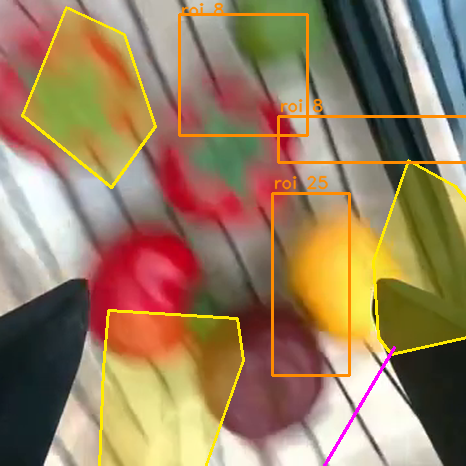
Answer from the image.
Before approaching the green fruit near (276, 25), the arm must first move 2.3 cm right and 7.5 cm up.
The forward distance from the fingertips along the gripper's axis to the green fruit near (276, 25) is 11.6 cm.
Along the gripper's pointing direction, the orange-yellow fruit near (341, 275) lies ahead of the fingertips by 9.0 cm.
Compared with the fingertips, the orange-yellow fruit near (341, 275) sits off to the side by 5.8 cm right.
